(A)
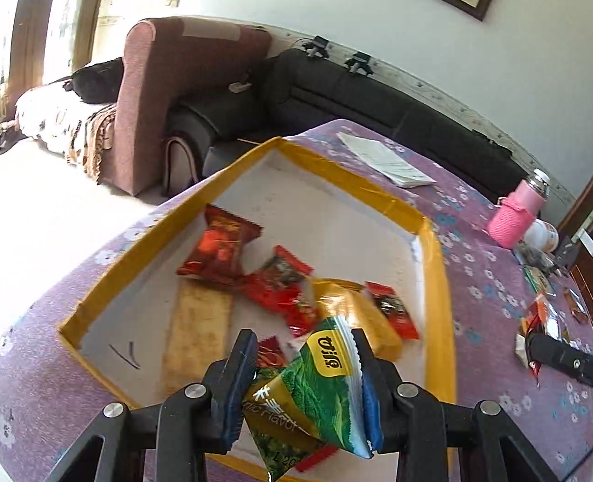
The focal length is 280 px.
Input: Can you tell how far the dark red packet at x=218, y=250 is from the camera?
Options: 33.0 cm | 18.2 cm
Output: 18.2 cm
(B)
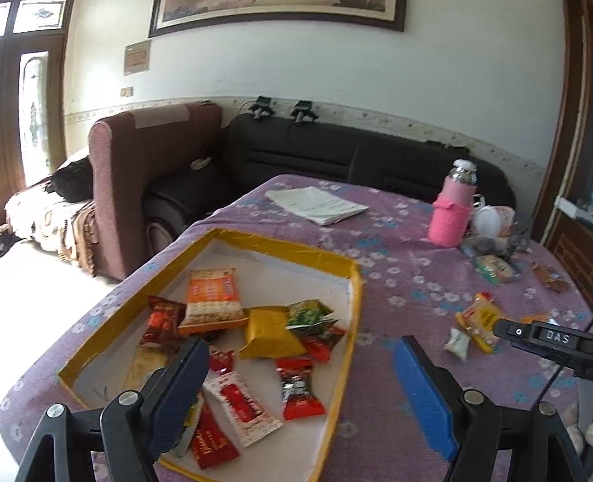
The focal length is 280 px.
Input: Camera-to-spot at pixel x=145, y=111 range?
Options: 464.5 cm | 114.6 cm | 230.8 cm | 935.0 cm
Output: 114.6 cm
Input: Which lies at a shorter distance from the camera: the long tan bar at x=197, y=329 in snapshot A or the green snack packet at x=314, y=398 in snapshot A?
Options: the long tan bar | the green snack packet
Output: the green snack packet
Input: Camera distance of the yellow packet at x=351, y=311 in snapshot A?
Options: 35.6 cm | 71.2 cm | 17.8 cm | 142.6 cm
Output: 17.8 cm
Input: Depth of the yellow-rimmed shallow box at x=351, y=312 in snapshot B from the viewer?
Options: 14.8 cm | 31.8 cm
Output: 31.8 cm
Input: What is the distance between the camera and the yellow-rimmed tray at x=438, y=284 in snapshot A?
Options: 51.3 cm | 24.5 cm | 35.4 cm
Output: 24.5 cm
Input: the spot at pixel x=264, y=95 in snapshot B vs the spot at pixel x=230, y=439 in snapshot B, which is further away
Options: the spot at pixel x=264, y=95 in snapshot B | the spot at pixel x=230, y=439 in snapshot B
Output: the spot at pixel x=264, y=95 in snapshot B
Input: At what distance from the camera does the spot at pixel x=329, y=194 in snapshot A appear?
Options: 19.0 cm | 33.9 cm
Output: 33.9 cm
